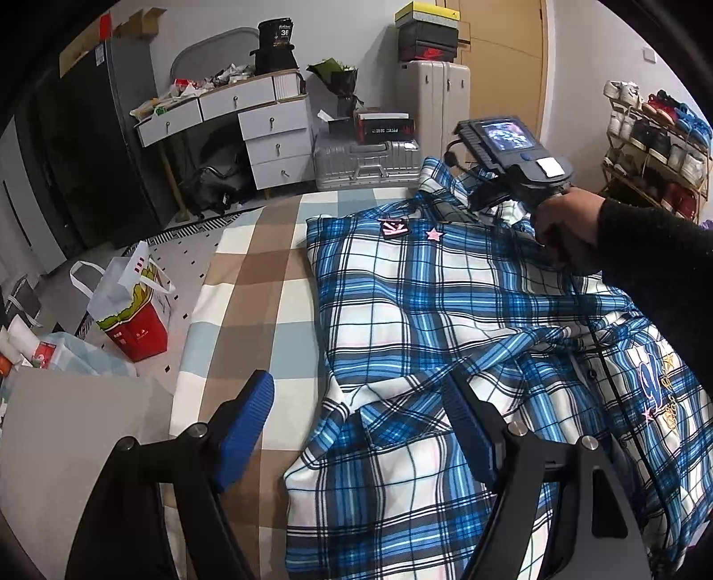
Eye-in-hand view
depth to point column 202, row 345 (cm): 22.0
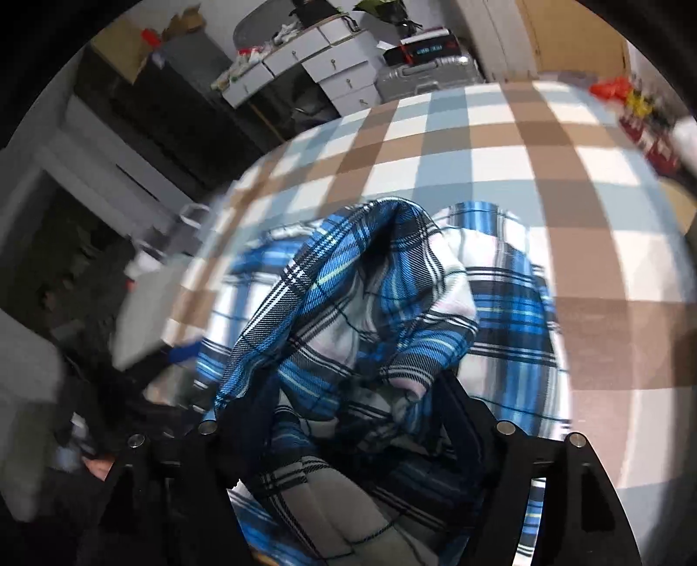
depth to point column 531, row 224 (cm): 19.9
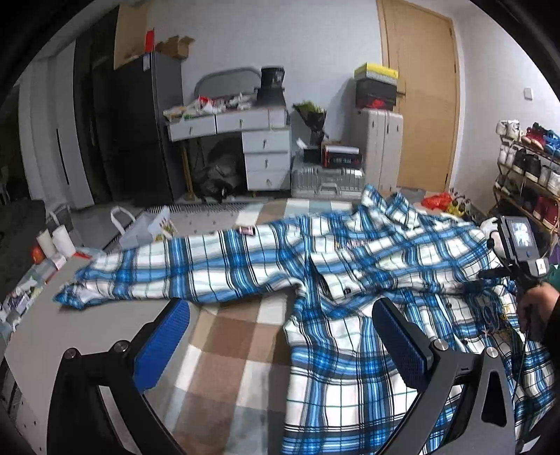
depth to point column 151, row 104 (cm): 112.2
